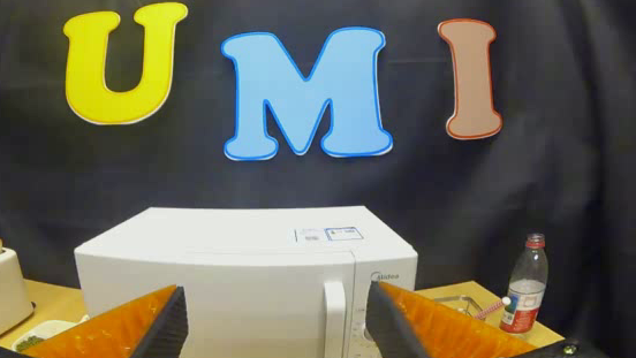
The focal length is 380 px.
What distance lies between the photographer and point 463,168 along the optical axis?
0.772 meters

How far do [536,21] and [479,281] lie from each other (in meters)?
0.706

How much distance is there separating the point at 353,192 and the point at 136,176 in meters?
0.457

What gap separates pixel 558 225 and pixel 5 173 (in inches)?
51.15

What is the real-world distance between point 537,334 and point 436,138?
19.25 inches

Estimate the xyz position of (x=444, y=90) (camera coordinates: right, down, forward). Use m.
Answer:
(0.271, -0.208, 0.747)

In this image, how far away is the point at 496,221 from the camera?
0.771 meters

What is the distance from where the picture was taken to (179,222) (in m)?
0.535

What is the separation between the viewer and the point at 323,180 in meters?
0.768

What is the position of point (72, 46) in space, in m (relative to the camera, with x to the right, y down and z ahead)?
(-0.565, -0.341, 0.684)

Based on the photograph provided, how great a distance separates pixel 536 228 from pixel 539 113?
0.293 meters

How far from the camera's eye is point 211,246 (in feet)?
1.375

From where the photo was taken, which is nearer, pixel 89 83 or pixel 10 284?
pixel 10 284

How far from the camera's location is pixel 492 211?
76.8 cm

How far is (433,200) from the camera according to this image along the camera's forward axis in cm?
77.7

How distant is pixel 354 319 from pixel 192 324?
0.182m

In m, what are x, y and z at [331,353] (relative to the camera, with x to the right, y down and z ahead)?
(0.021, 0.243, 0.411)

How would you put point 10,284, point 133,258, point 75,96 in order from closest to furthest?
point 133,258 → point 10,284 → point 75,96

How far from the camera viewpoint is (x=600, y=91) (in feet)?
2.218

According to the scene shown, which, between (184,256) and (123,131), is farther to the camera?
(123,131)

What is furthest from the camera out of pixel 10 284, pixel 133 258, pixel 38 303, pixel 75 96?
pixel 75 96

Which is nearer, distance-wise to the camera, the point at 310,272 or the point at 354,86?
the point at 310,272

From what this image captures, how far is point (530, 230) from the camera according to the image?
0.752m
